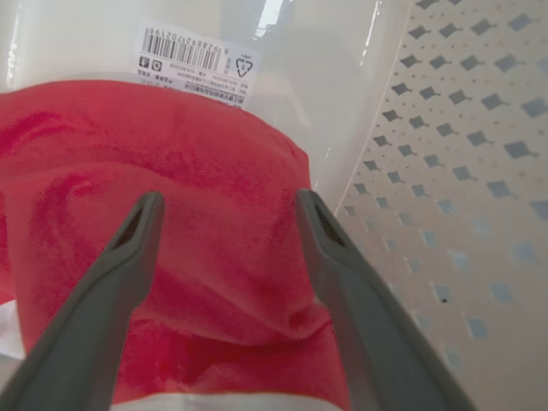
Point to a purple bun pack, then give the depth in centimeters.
I don't see the purple bun pack anywhere in the frame.

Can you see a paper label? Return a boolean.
true

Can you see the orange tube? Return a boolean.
false

